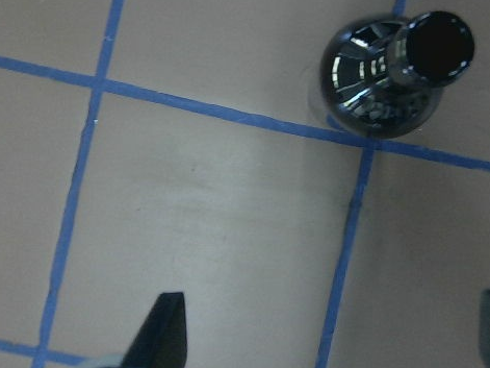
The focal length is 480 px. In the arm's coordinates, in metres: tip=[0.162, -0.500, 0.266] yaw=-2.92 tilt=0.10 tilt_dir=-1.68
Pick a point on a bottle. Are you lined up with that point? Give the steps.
Bottle: at (362, 93)
Where the gripper would land: (296, 190)
Offset right in the image ≈ 0.028 m
Offset up in the image ≈ 0.075 m
Image right, in the arm's axes = (cos(yaw), sin(yaw)) = (cos(-2.92), sin(-2.92)) = (-0.976, -0.220)
Image up, in the arm's axes = (-sin(yaw), cos(yaw)) = (0.220, -0.976)
Move = offset right × image right + offset up × image up = 0.028 × (-0.976, -0.220) + 0.075 × (0.220, -0.976) = (-0.011, -0.079) m
Target = tip + move = (0.162, -0.500) + (-0.011, -0.079) = (0.151, -0.579) m
Distance to move = √((-0.011)² + (-0.079)²) = 0.080 m
Lined up (within 0.02 m)? 0.080 ≥ 0.02, so no
